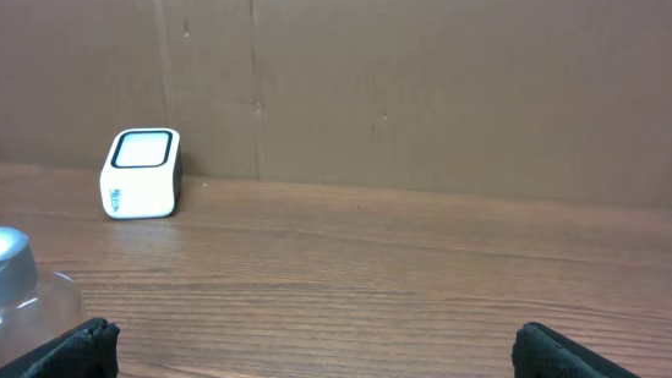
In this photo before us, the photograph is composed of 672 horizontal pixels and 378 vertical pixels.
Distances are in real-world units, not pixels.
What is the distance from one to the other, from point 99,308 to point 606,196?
26.65 inches

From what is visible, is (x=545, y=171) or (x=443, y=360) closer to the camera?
(x=443, y=360)

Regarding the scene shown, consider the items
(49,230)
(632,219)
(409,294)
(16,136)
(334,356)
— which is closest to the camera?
(334,356)

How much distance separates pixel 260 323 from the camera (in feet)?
1.147

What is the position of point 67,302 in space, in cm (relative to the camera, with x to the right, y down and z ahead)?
(-13.9, 5.9, 19.9)

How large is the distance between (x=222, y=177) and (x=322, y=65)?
245mm

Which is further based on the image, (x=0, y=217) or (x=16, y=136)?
(x=16, y=136)

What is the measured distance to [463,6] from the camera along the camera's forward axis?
1.700ft

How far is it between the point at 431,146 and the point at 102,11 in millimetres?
520

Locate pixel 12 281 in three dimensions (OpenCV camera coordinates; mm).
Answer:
(-142, 41, 168)

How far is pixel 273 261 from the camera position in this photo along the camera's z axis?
1.437 ft

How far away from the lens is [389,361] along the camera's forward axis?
0.317 meters

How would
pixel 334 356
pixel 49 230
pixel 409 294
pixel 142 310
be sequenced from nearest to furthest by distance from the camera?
pixel 334 356
pixel 142 310
pixel 409 294
pixel 49 230

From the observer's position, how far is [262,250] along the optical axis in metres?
0.458

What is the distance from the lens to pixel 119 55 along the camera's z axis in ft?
1.935

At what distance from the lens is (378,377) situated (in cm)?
30.3

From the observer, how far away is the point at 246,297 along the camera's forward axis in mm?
380

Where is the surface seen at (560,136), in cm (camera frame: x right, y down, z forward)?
(31.8, -7.5, 57.2)

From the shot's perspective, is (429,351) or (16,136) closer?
(429,351)

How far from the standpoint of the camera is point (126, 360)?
1.003ft

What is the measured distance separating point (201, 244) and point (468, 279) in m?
0.303

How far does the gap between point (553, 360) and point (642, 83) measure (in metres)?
0.602

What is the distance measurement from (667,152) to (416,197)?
351mm
